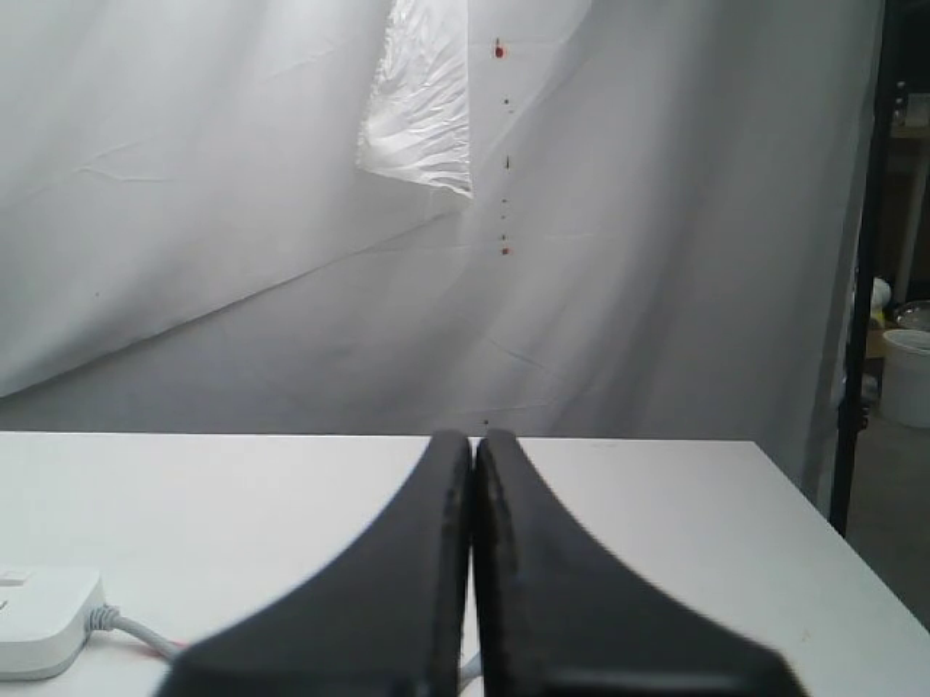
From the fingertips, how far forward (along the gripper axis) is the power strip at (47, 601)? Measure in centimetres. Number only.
22.9

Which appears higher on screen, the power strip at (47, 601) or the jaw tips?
the jaw tips

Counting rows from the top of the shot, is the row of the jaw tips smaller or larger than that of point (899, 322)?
larger

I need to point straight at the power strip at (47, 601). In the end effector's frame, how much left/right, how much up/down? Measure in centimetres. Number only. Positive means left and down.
+23.5, +21.9

